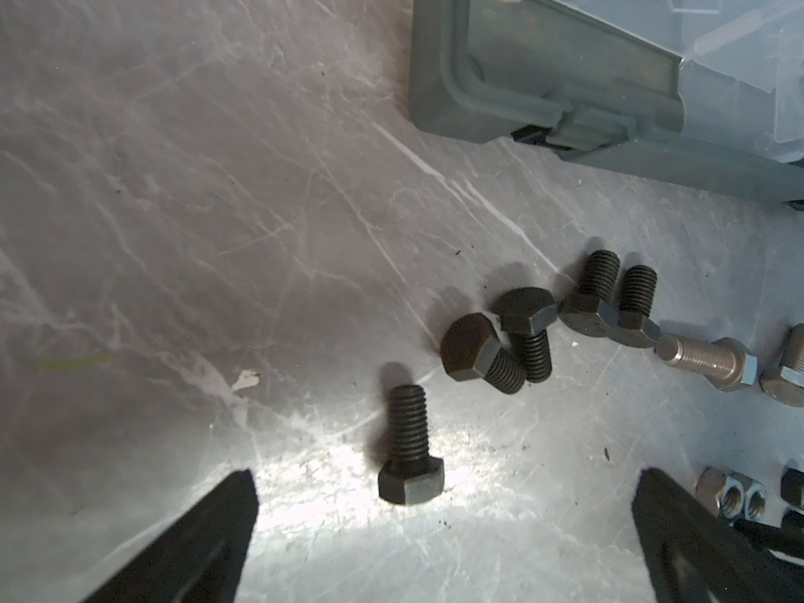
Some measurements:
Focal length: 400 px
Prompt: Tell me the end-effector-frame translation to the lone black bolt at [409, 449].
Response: left 0.5 inches, down 1.0 inches, forward 1.4 inches

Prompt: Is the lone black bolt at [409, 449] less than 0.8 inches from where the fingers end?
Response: no

